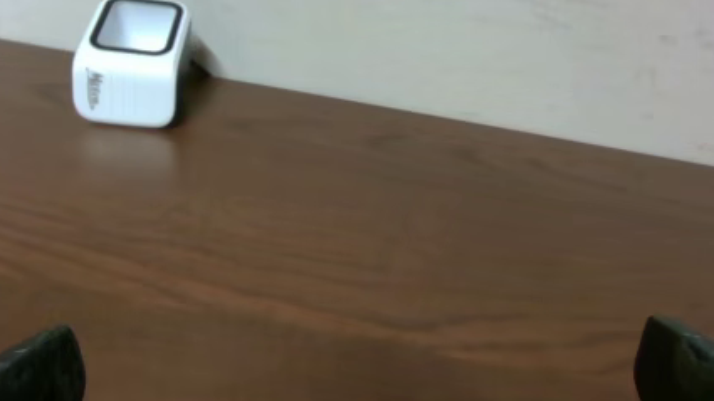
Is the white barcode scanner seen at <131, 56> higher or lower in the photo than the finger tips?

In the photo, the white barcode scanner seen at <131, 56> appears higher than the finger tips.

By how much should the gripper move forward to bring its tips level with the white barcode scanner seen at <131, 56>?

Still 15.1 in.

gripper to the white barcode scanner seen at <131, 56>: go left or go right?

It's left for the white barcode scanner seen at <131, 56>.

